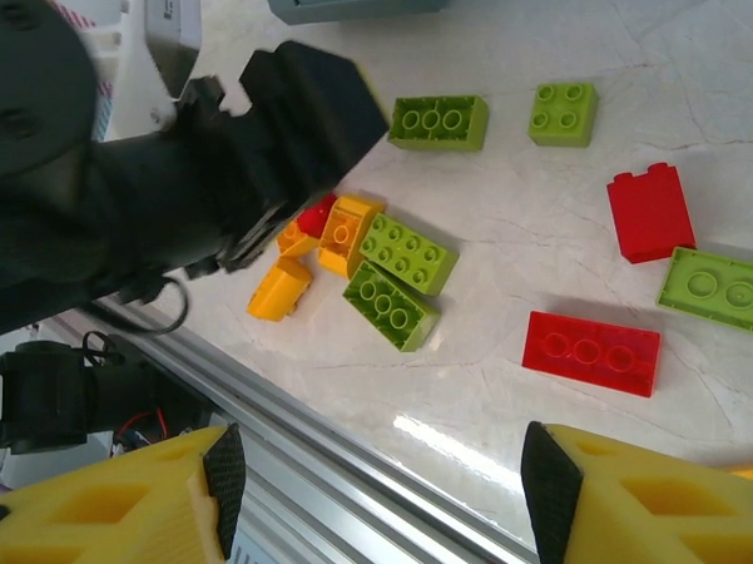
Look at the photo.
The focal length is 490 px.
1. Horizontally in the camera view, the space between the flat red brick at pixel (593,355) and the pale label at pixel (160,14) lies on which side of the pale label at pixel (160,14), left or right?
Right.
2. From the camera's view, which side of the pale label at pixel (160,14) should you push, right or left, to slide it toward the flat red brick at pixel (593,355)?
Left.
